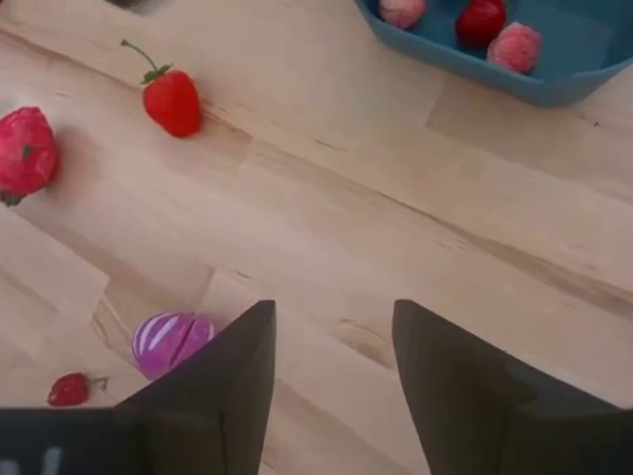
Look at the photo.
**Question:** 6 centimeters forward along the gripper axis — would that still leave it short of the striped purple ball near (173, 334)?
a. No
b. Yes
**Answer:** b. Yes

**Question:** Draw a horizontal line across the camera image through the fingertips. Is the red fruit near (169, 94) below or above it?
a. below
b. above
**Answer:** b. above

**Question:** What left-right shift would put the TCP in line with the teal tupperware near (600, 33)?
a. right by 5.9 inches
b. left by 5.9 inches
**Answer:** a. right by 5.9 inches

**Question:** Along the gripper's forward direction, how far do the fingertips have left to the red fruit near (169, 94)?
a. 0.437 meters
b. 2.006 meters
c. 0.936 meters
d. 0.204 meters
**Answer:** d. 0.204 meters

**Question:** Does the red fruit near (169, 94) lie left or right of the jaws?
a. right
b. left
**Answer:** b. left

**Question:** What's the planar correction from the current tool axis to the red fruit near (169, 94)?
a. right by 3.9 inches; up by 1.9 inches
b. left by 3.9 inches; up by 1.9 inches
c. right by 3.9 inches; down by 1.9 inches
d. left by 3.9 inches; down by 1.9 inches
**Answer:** b. left by 3.9 inches; up by 1.9 inches

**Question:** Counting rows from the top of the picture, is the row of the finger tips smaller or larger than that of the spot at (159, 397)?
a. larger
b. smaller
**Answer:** b. smaller

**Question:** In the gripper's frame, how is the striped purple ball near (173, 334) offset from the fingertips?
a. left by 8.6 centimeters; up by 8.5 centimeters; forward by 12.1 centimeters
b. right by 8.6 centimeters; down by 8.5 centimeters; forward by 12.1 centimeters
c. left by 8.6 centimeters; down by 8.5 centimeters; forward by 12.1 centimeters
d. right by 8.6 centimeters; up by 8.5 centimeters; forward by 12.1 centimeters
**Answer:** c. left by 8.6 centimeters; down by 8.5 centimeters; forward by 12.1 centimeters

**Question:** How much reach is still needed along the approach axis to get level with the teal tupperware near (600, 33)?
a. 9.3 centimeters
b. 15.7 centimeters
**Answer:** b. 15.7 centimeters

